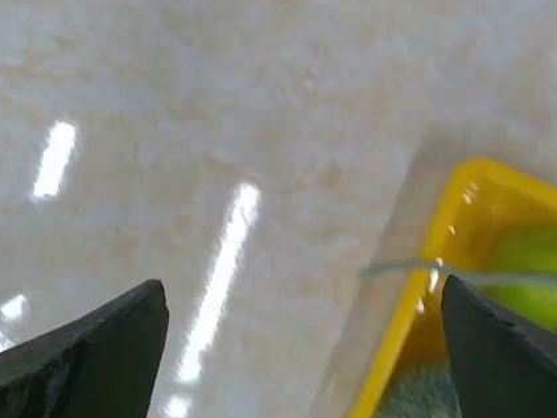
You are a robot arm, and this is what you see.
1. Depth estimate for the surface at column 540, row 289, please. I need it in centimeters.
about 29.9 centimeters
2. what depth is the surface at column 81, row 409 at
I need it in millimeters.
about 95 millimeters
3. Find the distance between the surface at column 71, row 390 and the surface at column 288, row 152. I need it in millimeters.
about 300 millimeters
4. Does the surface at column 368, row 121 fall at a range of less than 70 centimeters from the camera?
yes
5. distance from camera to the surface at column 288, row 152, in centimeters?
about 38.0 centimeters
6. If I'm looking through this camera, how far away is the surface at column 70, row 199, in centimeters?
about 39.1 centimeters
